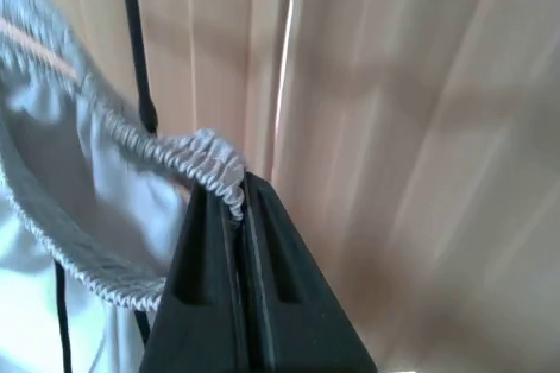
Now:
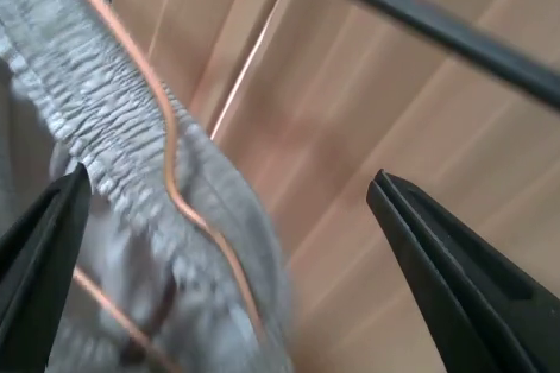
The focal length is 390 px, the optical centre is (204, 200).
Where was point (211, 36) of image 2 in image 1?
[244, 21]
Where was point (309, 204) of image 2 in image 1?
[398, 148]
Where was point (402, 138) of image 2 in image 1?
[480, 43]
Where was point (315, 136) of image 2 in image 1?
[381, 76]
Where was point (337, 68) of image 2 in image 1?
[380, 0]
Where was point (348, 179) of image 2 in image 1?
[432, 108]
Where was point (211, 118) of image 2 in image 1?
[270, 97]
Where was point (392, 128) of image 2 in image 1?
[465, 38]
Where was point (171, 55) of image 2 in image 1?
[214, 53]
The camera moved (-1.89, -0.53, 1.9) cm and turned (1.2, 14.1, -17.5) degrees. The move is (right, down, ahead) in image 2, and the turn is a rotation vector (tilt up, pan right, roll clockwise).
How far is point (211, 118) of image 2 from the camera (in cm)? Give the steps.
In image 1: (270, 97)
Lens distortion: small
Without the rotation = (270, 97) rotated by (-1.2, -14.1, 17.5) degrees = (201, 117)
Shift in x = 201 - 211 = -10 px
Pixels from centre = 201 - 204 = -3 px
Depth = (focal length × move right - pixels from centre × move ahead) / shift = (390 × (-1.89) - (-3) × 1.9) / (-10) = (-737.1 - (-5.7)) / (-10) = -731.4 / (-10) = 73.1 cm
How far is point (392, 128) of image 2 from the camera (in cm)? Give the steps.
In image 1: (465, 38)
Lens distortion: small
Without the rotation = (465, 38) rotated by (-1.2, -14.1, 17.5) degrees = (373, 128)
Shift in x = 373 - 392 = -19 px
Pixels from centre = 373 - 204 = 169 px
Depth = (focal length × move right - pixels from centre × move ahead) / shift = (390 × (-1.89) - 169 × 1.9) / (-19) = (-737.1 - 321.1) / (-19) = -1058.2 / (-19) = 55.7 cm
